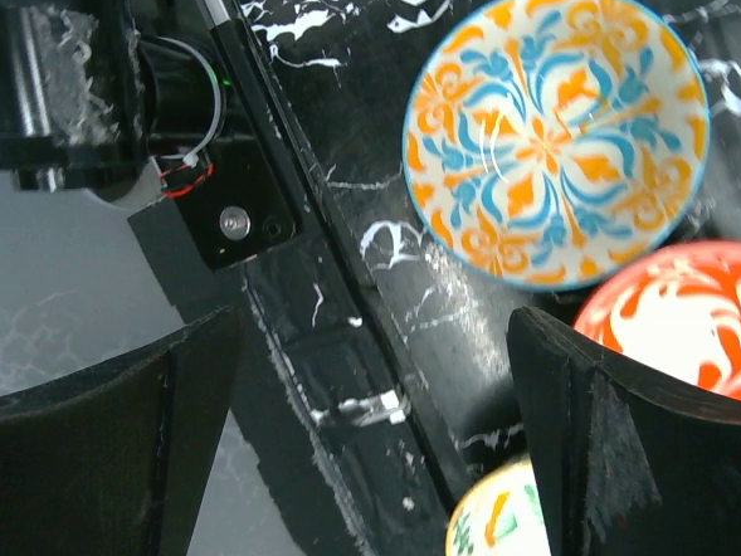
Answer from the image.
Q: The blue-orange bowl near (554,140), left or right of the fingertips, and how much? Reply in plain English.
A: The lateral move that lines the hand up with the blue-orange bowl near (554,140) is 84 mm right.
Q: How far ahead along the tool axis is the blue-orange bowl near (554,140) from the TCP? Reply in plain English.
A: Measured along the approach axis, the fingertips are short of the blue-orange bowl near (554,140) by 115 mm.
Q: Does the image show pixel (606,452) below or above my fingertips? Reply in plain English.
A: Pixel (606,452) appears below the fingertips in the image.
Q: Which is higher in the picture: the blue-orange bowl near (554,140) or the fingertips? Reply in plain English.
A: The blue-orange bowl near (554,140) is higher in the picture.
